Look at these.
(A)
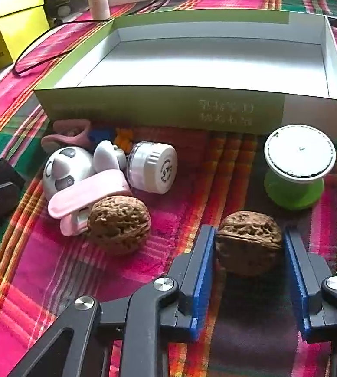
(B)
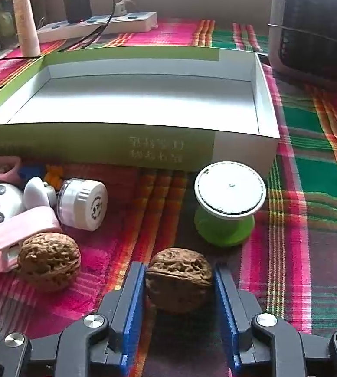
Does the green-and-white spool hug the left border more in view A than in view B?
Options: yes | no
no
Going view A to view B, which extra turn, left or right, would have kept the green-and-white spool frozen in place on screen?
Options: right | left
left
